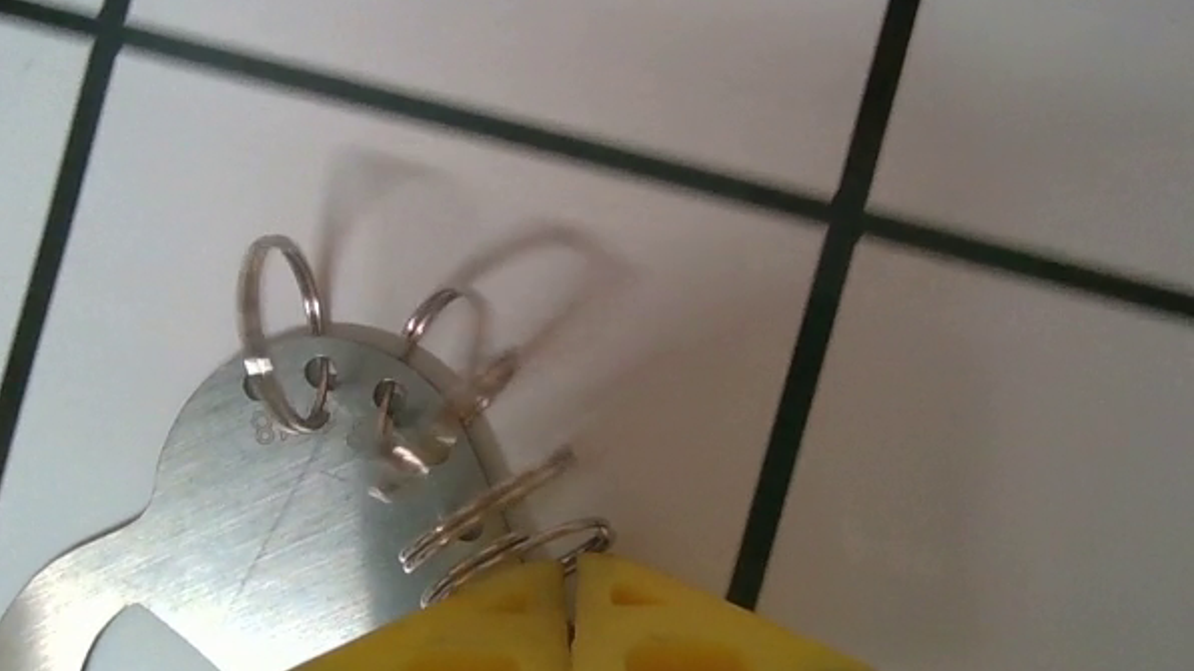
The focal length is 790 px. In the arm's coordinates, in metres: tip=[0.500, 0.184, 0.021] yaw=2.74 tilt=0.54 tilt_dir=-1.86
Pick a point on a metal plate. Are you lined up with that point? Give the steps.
Metal plate: pixel (261, 551)
Going straight down, the gripper lands at: (572, 590)
Offset right in the picture ~ -0.040 m
Offset up in the picture ~ 0.005 m
Picture right, in the arm's axes = (cos(yaw), sin(yaw)) = (cos(2.74), sin(2.74)) = (-0.920, 0.391)
Picture up, in the arm's axes = (-sin(yaw), cos(yaw)) = (-0.391, -0.920)
Move = offset right * picture right + offset up * picture up = -0.040 * (-0.920, 0.391) + 0.005 * (-0.391, -0.920) = (0.035, -0.020) m
Target = tip + move = (0.500, 0.184) + (0.035, -0.020) = (0.535, 0.164) m
Distance to move = sqrt(0.035**2 + (-0.020)**2) = 0.040 m
Lined up (within 0.02 m)? 0.040 >= 0.02, so no
